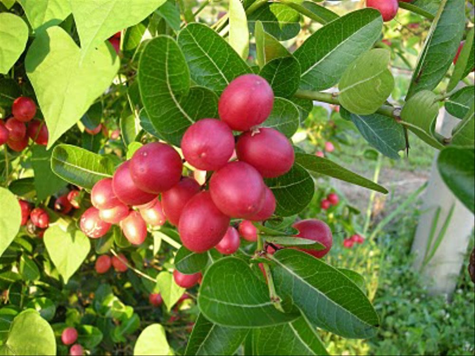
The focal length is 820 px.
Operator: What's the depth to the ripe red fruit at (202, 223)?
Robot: 10.8 inches.
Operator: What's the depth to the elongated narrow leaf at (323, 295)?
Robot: 11.8 inches.
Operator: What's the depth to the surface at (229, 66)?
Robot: 11.8 inches.
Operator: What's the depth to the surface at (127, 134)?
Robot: 15.8 inches.
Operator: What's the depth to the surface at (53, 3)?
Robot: 13.5 inches.
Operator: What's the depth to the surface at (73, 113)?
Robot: 12.9 inches.
